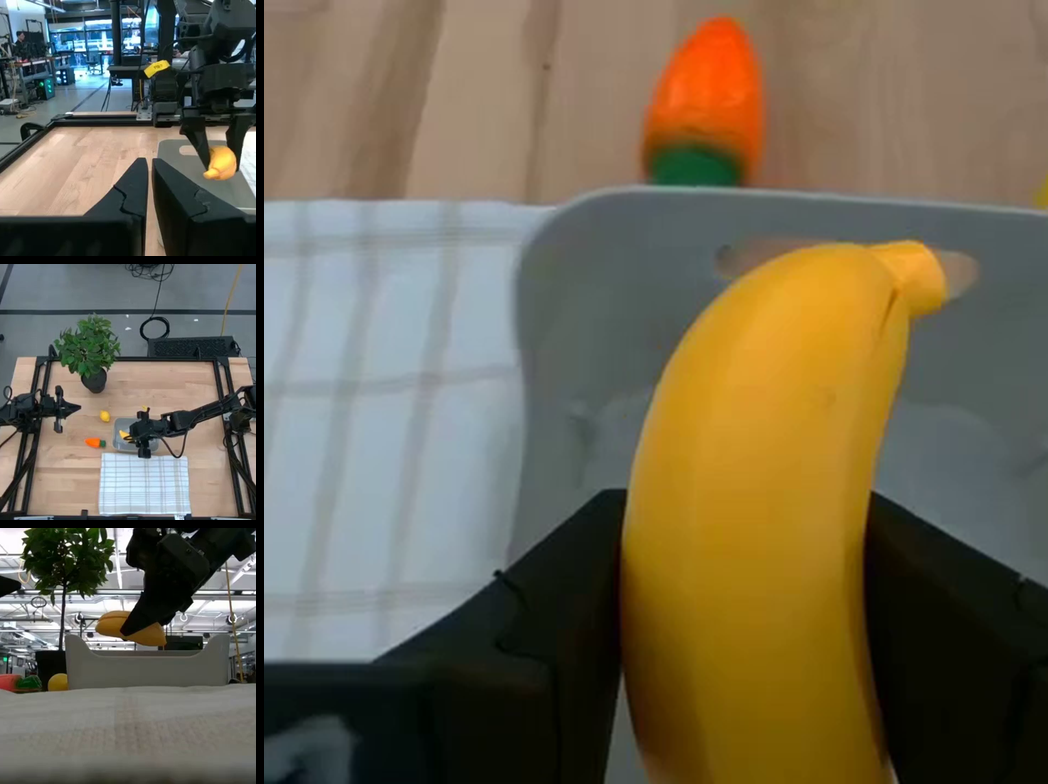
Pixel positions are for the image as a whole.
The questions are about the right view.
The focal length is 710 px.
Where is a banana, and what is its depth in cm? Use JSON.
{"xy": [776, 481], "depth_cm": 7.6}
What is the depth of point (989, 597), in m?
0.069
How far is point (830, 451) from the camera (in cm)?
7.9
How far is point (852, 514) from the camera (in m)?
0.080
